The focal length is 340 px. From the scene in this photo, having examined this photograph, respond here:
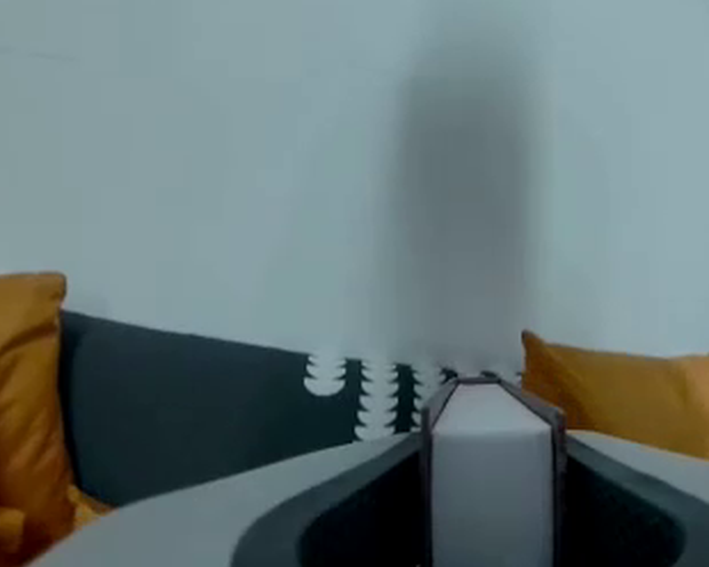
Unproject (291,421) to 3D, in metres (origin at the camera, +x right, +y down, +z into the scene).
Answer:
(-0.080, 0.164, 0.421)

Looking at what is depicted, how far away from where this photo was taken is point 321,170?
43.3 centimetres

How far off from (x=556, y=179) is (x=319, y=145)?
0.362 meters

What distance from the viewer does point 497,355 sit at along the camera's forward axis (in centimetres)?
51.4

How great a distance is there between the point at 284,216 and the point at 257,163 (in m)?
0.071

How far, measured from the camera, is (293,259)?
0.453m

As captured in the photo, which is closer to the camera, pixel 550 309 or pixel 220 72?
pixel 220 72

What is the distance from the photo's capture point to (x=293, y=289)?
0.461m

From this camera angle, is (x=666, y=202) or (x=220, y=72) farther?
(x=666, y=202)

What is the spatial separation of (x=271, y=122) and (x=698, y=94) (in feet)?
2.847

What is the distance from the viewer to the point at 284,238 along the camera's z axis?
44.7 cm

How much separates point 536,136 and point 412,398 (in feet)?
1.408

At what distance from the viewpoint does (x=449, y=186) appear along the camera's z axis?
454 mm

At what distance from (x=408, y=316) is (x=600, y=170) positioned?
1.358 feet

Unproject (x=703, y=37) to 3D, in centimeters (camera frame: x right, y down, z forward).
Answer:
(75.3, -59.6, 40.8)

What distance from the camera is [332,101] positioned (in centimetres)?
41.6

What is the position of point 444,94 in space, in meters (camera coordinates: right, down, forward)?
(0.110, -0.261, 0.425)

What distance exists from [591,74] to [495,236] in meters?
0.343

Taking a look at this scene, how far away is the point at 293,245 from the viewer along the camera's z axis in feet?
1.476

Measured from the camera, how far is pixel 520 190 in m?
0.462
